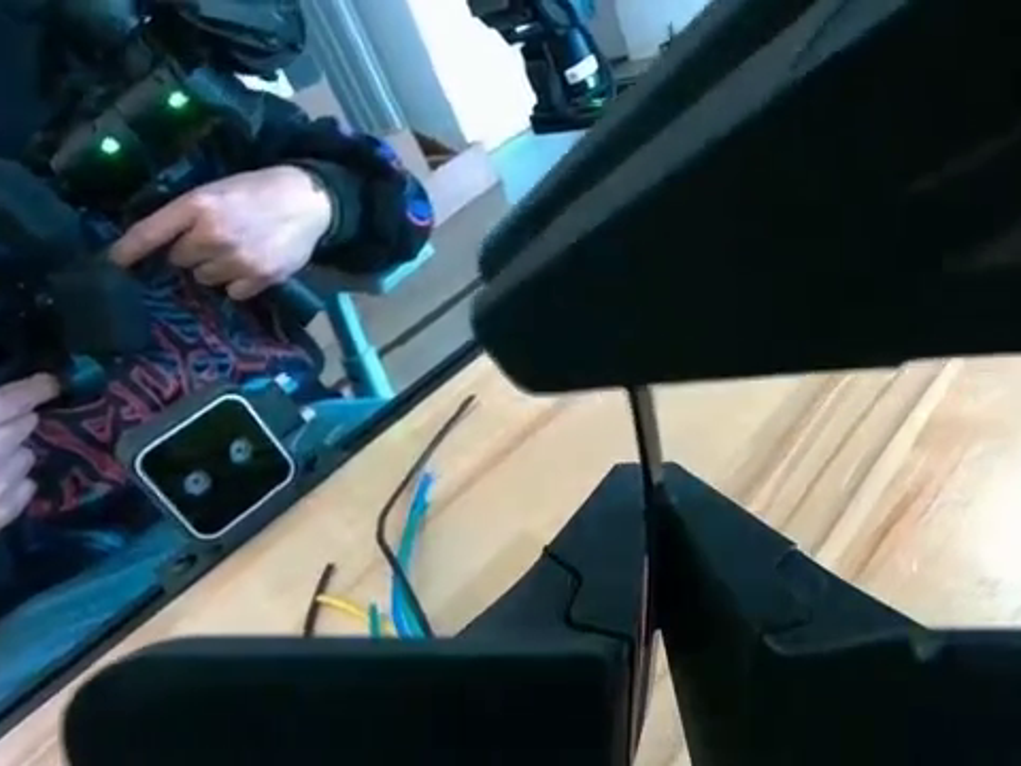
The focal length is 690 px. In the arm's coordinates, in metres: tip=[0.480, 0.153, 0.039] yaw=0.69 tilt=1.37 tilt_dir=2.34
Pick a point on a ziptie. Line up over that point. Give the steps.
Ziptie: pixel (645, 479)
Where the gripper would land: (769, 743)
Offset right in the picture ≈ -0.002 m
Offset up in the picture ≈ -0.007 m (as if seen from straight overhead; perspective puts the point's pixel above the landing spot)
Picture right, in the arm's axes = (cos(yaw), sin(yaw)) = (cos(0.69), sin(0.69)) = (0.771, 0.637)
Picture up, in the arm's axes = (-sin(yaw), cos(yaw)) = (-0.637, 0.771)
Move = offset right × picture right + offset up × picture up = -0.002 × (0.771, 0.637) + (-0.007) × (-0.637, 0.771) = (0.003, -0.007) m
New position = tip + move = (0.480, 0.153) + (0.003, -0.007) = (0.483, 0.146) m
Distance to move = √(0.003² + (-0.007)²) = 0.008 m
Lined up before moving (within 0.02 m)? 0.008 < 0.02, so yes
